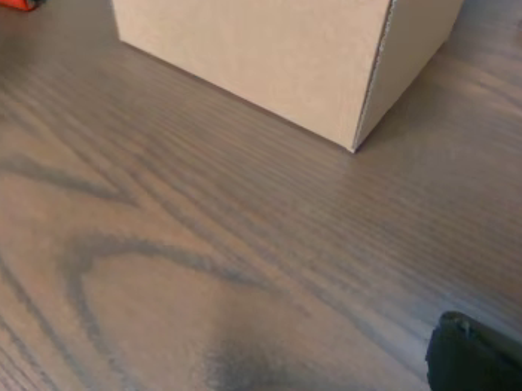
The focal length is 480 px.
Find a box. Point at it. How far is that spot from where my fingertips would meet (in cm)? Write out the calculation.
Where the fingertips would meet: at (189, 354), depth: about 9.5 cm
Box: at (295, 3), depth: about 22.9 cm
Forward = object depth - fingertip depth = 22.9 - 9.5 = 13.4 cm
Right of the fingertips: about 5.0 cm
Down from the fingertips: about -11.8 cm
Straight-line distance = sqrt(forward^2 + right^2 + down^2) = sqrt(13.4^2 + 5.0^2 + (-11.8)^2) = 18.5 cm
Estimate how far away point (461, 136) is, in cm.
27.7
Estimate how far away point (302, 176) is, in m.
0.268
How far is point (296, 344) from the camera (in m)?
0.211
